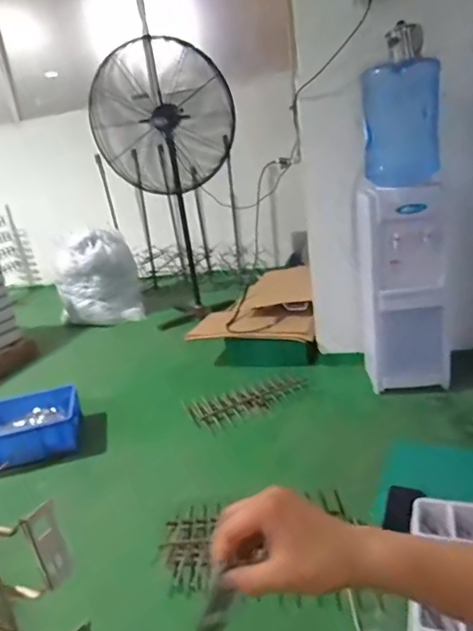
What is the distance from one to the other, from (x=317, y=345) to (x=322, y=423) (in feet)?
1.140

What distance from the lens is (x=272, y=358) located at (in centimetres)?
201.6

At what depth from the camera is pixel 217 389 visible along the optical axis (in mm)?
2001

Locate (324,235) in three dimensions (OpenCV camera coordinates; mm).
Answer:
(350, -318, 1879)

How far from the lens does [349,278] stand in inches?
75.45

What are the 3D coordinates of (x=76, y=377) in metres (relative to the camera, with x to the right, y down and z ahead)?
(-0.683, 0.264, 2.021)

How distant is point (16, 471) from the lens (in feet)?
5.396

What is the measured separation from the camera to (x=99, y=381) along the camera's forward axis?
2007 mm

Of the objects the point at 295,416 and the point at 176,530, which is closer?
the point at 176,530

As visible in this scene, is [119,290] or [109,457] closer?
[109,457]

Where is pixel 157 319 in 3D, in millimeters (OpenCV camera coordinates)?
(-451, 25, 2720)

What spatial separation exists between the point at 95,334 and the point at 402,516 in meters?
1.587

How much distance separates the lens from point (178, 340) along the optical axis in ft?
7.125

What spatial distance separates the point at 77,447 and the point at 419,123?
1.596 metres

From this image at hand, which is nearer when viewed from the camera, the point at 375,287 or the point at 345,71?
the point at 345,71

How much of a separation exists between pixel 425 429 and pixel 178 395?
3.178 ft

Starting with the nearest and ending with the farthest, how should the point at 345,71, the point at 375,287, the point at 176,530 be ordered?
the point at 176,530
the point at 345,71
the point at 375,287

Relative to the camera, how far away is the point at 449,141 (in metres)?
1.533

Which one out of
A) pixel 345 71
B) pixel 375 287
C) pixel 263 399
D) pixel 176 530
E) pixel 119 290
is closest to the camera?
pixel 176 530

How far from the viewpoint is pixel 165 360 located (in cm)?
207.9

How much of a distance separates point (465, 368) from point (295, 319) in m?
0.685

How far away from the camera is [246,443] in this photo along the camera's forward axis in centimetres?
172.5

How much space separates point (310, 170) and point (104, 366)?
46.00 inches
